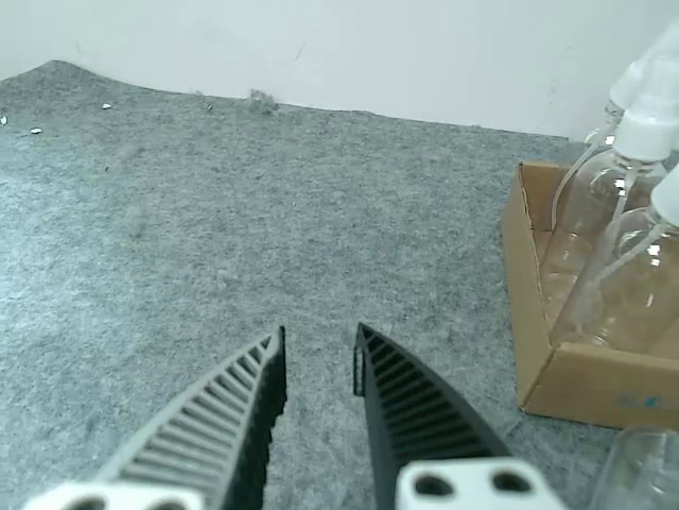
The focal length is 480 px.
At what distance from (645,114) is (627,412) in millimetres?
133

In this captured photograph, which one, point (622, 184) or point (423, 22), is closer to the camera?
point (622, 184)

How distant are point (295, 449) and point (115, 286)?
161 millimetres

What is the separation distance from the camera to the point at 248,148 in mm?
433

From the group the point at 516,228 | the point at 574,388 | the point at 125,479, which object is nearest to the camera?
the point at 125,479

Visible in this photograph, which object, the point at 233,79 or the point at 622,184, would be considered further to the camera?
the point at 233,79

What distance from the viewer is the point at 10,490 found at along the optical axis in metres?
0.21

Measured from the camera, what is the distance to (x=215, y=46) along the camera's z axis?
0.48 m

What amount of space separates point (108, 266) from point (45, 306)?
44mm

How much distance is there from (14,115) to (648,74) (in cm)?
52.8

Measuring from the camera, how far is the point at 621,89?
24.2cm

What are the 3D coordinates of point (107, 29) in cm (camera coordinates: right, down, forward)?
(-23.9, -23.5, 49.5)

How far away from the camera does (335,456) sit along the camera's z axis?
0.733 ft

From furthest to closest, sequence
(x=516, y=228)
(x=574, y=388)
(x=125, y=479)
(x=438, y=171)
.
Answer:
1. (x=438, y=171)
2. (x=516, y=228)
3. (x=574, y=388)
4. (x=125, y=479)

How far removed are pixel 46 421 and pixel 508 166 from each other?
374mm

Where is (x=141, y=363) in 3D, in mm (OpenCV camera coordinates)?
(-107, 58, 261)

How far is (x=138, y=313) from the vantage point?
0.29 metres

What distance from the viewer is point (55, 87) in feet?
1.65

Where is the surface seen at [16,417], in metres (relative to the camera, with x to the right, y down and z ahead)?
(-0.161, 0.080, 0.238)

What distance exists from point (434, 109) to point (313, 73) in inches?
4.88

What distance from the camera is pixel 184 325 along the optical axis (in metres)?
0.28

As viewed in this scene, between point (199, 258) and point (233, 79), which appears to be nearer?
point (199, 258)

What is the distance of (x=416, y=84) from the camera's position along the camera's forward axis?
455 millimetres
